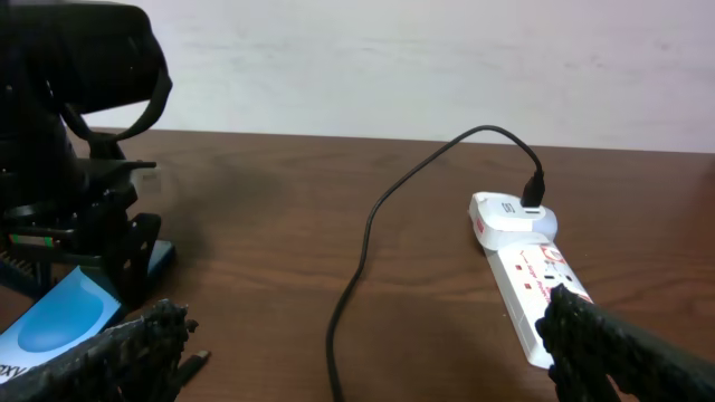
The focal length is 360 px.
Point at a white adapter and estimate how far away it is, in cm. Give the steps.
Position in the image: (515, 229)
Opposite edges: (498, 286), (563, 259)
Span in the image = sqrt((563 - 498)**2 + (286 - 259)**2) = 70 px
Real span ~ 6.5 cm
Depth = focal length * real span / span in the image = 360 * 6.5 / 70 = 33.4 cm
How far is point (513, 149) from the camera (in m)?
0.596
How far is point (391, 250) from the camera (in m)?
0.374
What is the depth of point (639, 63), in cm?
53.0
